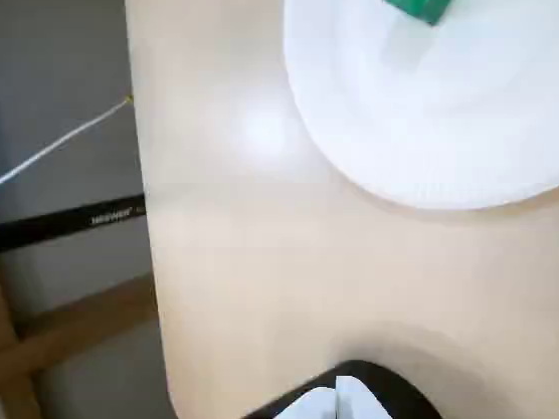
[INFO] point (21,224) camera range: 32.7 centimetres
[INFO] proximity winner point (423,389) vs the plate at pixel (460,126): the plate at pixel (460,126)
[INFO] depth to point (550,375): 18.2 centimetres
[INFO] point (310,7) camera distance: 21.5 centimetres
[INFO] spatial distance point (21,224) to the plate at pixel (460,126): 37.5 centimetres
[INFO] depth order point (378,57) vs point (230,183) - farther: point (230,183)
